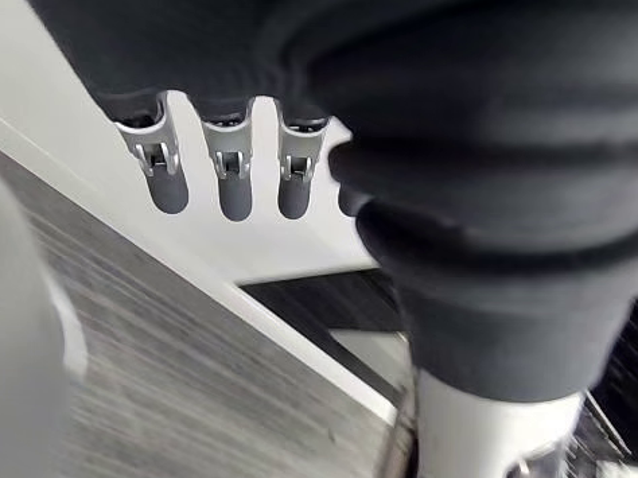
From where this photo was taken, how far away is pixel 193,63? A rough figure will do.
Looks like 7cm.
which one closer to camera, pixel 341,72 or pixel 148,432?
It looks like pixel 341,72 is nearer.
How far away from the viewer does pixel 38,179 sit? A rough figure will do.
Estimated at 54cm.
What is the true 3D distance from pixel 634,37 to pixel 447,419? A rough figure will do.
That's roughly 6cm.
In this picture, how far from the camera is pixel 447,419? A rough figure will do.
Pixel 447,419 sits about 7cm away.
